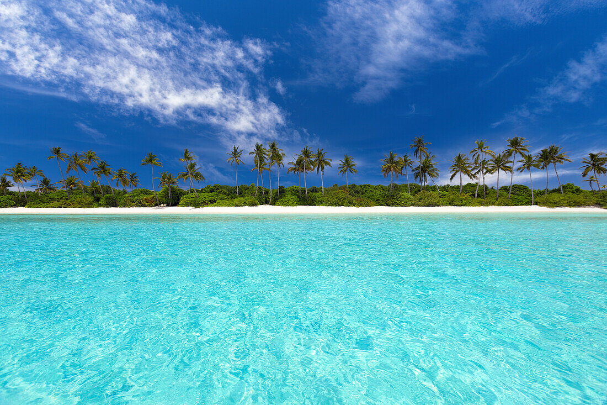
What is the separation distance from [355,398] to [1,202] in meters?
73.5

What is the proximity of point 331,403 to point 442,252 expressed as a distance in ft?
28.0

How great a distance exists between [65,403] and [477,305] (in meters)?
6.65

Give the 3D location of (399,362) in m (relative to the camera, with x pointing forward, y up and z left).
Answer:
(3.22, -2.24, -1.34)

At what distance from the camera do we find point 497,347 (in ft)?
11.5

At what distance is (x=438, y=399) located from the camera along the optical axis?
2629mm

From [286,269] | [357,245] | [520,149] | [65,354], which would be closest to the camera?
[65,354]

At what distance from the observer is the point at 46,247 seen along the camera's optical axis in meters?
10.6

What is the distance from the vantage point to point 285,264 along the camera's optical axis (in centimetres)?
777

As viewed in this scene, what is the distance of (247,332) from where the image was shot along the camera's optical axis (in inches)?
157

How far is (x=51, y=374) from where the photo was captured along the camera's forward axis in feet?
9.66

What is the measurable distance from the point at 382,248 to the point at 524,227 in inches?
600

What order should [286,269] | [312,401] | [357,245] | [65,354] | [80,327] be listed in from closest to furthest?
[312,401], [65,354], [80,327], [286,269], [357,245]

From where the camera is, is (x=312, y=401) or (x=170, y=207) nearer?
(x=312, y=401)

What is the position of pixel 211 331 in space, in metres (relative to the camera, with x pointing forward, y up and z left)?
(4.03, -2.25, 1.62)

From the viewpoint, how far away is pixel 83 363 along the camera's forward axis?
317 cm

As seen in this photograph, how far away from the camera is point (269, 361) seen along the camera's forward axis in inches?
128

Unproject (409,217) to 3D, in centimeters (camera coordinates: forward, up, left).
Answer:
(2619, -176, -1210)

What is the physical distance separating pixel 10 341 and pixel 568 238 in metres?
20.6

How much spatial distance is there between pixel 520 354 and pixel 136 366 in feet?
17.7

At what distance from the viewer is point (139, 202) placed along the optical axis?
4641cm

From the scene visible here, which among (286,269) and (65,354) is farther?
(286,269)
